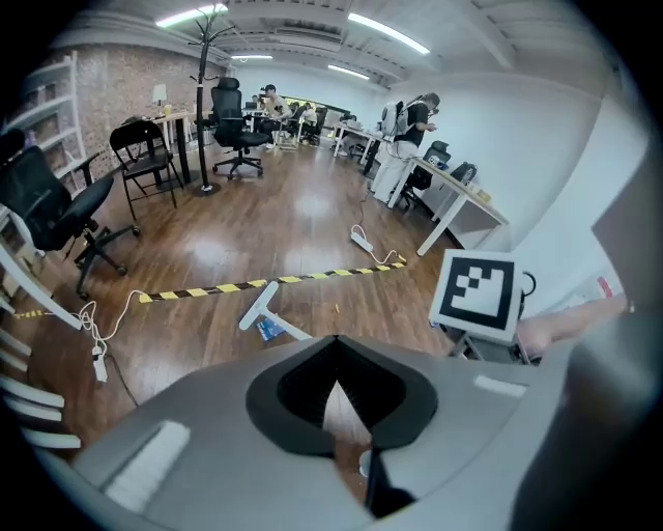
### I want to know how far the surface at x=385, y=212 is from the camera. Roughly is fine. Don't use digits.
six feet

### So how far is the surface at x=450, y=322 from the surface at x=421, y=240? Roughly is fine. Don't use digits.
six feet

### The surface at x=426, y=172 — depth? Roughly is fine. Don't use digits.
seven feet

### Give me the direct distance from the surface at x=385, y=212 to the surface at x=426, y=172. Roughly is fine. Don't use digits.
three feet

